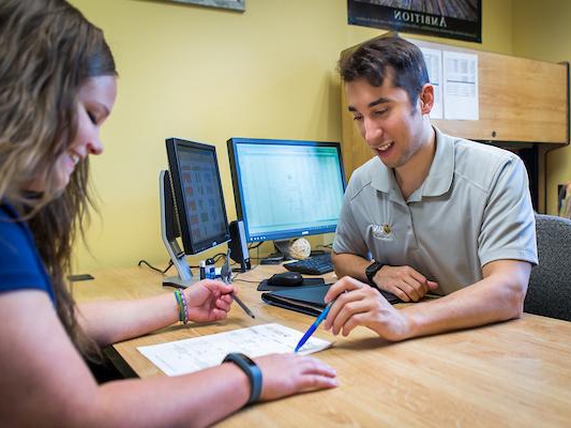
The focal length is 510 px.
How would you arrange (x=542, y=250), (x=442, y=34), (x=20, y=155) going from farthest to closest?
(x=442, y=34) → (x=542, y=250) → (x=20, y=155)

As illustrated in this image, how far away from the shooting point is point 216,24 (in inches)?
84.7

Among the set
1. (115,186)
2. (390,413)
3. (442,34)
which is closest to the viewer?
(390,413)

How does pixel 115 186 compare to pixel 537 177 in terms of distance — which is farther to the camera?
pixel 537 177

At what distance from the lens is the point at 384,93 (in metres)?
1.38

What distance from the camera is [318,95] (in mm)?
2445

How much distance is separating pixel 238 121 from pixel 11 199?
5.70 ft

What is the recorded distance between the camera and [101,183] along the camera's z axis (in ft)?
6.38

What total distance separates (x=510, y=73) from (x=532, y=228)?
71.0 inches

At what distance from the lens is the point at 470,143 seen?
1.44 meters

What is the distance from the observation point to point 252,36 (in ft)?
7.36

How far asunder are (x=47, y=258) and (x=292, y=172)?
142 centimetres

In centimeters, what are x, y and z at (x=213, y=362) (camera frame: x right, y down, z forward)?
(-12, 25, 85)

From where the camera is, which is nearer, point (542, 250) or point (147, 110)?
point (542, 250)

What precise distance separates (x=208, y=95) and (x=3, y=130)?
1.65 m

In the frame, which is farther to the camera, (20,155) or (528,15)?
(528,15)

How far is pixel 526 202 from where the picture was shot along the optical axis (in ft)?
4.15

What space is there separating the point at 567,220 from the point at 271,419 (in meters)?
1.20

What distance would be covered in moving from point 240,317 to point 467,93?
1907mm

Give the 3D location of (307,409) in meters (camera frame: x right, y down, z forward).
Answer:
(0.03, 0.26, 0.67)

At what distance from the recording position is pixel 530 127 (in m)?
2.83

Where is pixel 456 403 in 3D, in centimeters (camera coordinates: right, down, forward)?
(23, 25, 68)

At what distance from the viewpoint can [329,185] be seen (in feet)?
7.29
